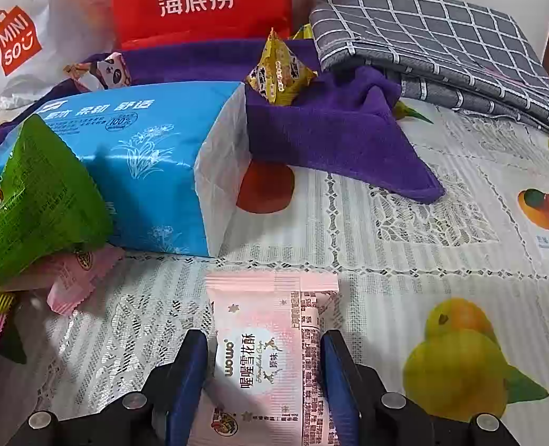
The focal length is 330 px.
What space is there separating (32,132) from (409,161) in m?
0.196

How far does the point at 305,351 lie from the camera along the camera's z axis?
10.6 cm

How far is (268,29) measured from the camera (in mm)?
346

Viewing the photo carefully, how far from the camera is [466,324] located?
0.126 meters

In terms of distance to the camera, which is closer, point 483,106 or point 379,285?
point 379,285

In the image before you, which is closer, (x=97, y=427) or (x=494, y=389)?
(x=97, y=427)

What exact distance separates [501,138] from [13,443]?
39.3 cm

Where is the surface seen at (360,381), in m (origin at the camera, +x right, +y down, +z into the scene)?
(0.025, 0.045, 0.082)

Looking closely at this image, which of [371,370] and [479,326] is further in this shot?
[479,326]

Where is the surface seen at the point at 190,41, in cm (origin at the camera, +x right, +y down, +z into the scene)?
(-10.3, -23.3, 35.7)

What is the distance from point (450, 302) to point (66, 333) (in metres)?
0.182

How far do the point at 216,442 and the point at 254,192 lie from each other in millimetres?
136

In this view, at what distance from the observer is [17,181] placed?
0.313 feet

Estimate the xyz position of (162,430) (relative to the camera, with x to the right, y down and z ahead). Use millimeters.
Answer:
(-27, 49, 63)

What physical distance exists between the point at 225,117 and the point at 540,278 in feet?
0.646

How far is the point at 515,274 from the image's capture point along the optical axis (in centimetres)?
14.5

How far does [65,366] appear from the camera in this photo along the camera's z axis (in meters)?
0.111

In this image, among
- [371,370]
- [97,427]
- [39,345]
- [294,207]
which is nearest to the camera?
[97,427]

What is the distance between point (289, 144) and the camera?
20.2 cm

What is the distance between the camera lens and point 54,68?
1.129 feet

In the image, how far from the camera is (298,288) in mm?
124

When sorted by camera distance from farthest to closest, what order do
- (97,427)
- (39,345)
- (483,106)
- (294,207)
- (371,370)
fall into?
(483,106), (294,207), (39,345), (371,370), (97,427)

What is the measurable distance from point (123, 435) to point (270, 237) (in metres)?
0.121
